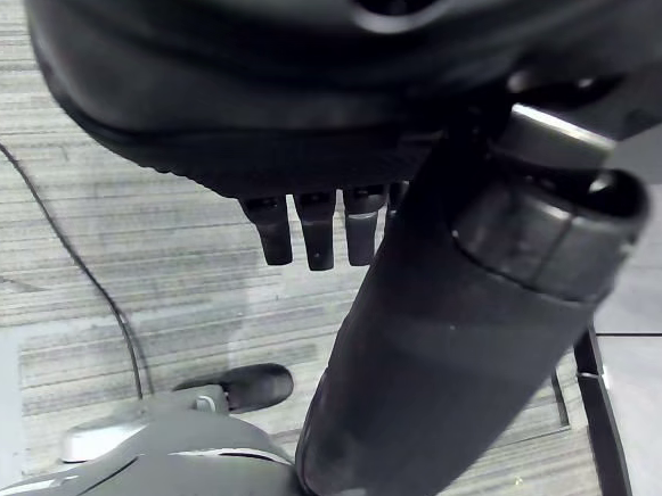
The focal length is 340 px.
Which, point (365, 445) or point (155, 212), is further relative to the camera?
point (155, 212)

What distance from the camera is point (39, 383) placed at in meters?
0.53

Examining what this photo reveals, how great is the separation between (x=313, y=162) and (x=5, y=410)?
0.70 m

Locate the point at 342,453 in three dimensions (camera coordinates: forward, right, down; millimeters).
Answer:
(77, 3, 48)

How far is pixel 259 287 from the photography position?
60.3 centimetres

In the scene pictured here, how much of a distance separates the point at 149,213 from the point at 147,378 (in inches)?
10.65

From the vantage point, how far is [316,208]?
148mm

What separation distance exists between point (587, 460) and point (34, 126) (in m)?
1.20

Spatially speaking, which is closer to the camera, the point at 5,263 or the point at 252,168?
the point at 252,168

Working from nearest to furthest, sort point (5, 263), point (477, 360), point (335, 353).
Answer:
point (477, 360)
point (335, 353)
point (5, 263)

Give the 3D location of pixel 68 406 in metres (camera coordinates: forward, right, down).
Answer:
(0.527, -0.400, 0.244)

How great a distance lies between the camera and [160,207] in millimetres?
605

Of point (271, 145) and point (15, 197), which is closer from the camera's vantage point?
point (271, 145)

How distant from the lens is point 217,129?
60 millimetres

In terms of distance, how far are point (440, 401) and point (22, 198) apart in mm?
733

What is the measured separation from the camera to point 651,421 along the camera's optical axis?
55.6 cm

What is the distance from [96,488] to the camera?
0.421 ft

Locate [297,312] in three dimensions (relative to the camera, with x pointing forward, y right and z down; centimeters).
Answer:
(60.7, -5.8, 11.4)

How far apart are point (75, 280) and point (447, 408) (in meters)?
0.66

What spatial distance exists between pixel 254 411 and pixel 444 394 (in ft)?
1.88

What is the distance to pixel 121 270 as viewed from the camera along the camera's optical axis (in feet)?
1.89

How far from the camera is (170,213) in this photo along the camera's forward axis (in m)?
0.60

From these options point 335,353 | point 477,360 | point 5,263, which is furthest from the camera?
point 5,263
